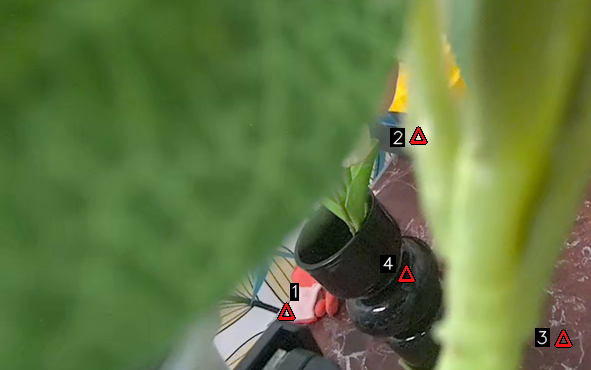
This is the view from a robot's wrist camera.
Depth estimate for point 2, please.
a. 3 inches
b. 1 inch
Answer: a. 3 inches
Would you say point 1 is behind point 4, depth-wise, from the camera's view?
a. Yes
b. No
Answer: a. Yes
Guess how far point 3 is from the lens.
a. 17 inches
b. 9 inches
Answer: a. 17 inches
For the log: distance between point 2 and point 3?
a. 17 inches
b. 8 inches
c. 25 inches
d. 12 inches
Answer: a. 17 inches
